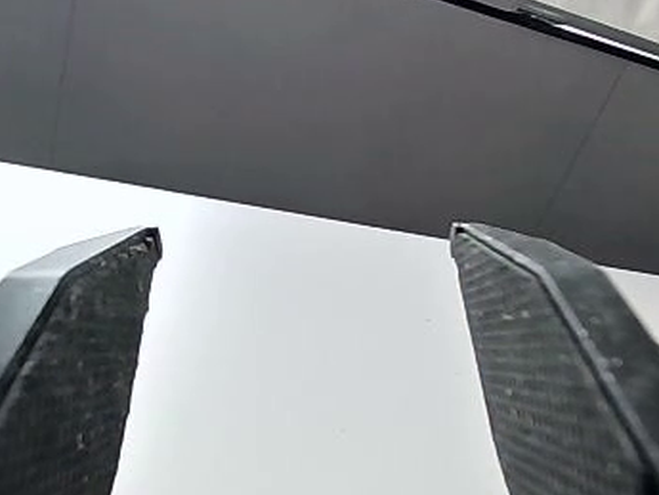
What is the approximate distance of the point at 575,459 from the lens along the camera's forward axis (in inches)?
2.59

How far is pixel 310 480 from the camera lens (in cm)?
29.2

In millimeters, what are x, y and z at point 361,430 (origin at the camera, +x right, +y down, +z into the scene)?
(17, 101, 333)

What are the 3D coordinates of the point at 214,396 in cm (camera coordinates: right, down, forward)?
(-6.3, 8.1, 31.8)

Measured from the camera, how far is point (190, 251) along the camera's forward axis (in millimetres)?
434

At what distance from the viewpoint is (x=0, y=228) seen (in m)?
0.388

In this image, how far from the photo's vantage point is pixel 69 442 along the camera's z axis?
6.8 cm

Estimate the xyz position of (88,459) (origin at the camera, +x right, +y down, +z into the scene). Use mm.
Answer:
(-30, 26, 73)

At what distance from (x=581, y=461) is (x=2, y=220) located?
16.56 inches

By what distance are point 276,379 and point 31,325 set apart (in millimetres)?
291

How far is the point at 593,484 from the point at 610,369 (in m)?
0.012

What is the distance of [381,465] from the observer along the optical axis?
0.316 meters

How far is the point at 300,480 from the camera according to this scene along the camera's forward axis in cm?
29.0

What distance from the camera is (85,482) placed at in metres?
0.072

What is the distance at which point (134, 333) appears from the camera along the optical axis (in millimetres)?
91
